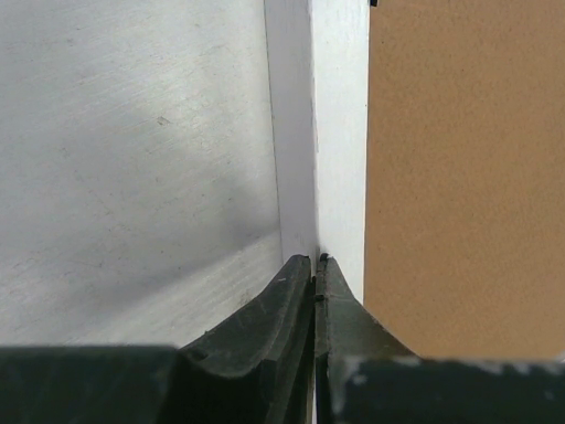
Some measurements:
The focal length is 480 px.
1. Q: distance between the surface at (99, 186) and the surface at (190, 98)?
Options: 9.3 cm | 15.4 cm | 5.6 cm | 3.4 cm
3.4 cm
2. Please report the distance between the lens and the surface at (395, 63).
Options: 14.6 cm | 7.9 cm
14.6 cm
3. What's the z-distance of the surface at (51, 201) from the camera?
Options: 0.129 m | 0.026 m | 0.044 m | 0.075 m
0.129 m
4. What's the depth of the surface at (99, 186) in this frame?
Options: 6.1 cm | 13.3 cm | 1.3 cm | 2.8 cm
13.3 cm
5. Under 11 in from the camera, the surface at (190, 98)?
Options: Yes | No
Yes
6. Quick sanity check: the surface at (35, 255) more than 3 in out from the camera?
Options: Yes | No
Yes
